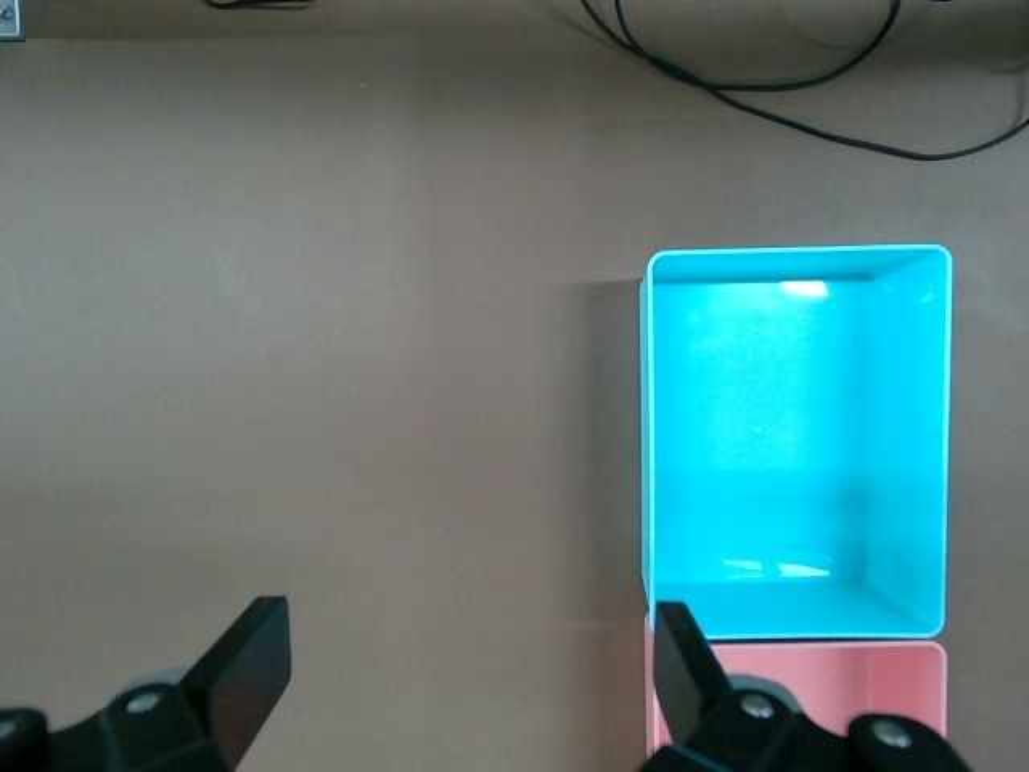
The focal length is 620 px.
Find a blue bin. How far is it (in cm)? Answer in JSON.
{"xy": [798, 362], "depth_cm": 59.8}
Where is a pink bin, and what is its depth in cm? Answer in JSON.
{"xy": [841, 679], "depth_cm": 60.7}
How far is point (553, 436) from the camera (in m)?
0.611
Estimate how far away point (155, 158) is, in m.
0.609
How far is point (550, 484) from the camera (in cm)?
61.4
